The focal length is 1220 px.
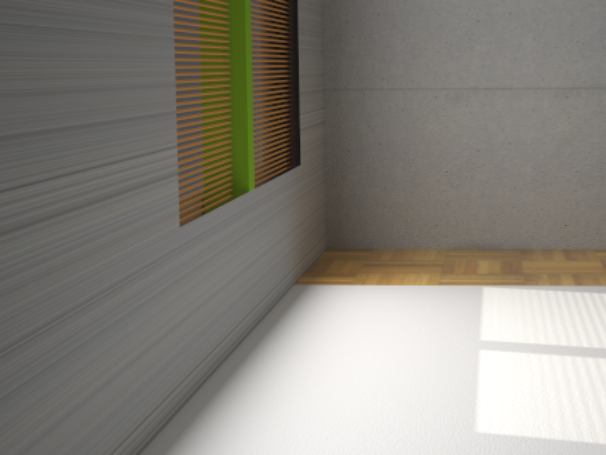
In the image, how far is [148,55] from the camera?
4101 mm

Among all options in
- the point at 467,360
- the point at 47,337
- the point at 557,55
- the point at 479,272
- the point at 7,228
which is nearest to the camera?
the point at 7,228

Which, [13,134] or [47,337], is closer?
[13,134]

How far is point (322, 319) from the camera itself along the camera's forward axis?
608cm

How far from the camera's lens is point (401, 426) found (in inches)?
167

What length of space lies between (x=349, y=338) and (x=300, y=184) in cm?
182

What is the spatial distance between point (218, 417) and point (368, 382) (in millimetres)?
696

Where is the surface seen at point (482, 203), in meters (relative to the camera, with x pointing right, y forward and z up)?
(1.22, 8.20, 0.16)

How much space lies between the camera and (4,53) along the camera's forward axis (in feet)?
9.63

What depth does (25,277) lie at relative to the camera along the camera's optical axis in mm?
3074

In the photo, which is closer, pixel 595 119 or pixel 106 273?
pixel 106 273

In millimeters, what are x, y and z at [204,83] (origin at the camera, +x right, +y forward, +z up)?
(-453, 5724, 670)

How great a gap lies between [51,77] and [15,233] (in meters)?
0.46

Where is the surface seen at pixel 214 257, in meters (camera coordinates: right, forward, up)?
(-0.36, 5.06, -0.12)

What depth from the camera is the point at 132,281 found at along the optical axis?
13.0 feet

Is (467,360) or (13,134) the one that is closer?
(13,134)

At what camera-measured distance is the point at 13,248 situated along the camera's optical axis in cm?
300

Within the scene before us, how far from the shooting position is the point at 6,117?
295 centimetres

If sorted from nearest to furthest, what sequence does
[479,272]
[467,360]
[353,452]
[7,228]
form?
[7,228], [353,452], [467,360], [479,272]

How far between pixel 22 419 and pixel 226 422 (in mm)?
1380

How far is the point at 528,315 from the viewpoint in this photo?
6.04 meters

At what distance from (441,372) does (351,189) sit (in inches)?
137

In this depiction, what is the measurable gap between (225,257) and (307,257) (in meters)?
2.31
